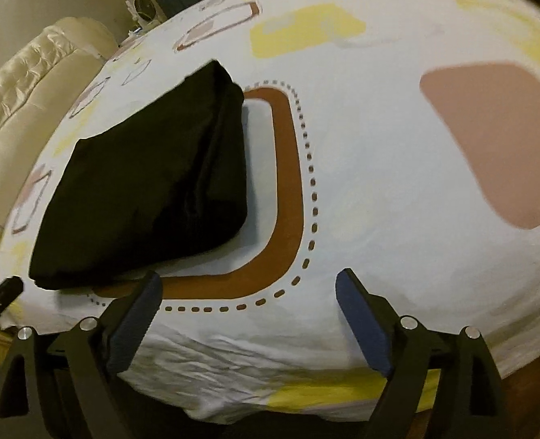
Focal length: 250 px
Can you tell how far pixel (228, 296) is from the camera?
6.0 in

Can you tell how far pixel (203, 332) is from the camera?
5.8 in

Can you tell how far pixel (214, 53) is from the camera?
14.8 in

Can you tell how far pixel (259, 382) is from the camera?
5.0 in

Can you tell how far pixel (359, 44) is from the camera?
9.2 in

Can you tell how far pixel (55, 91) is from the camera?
32.1 in

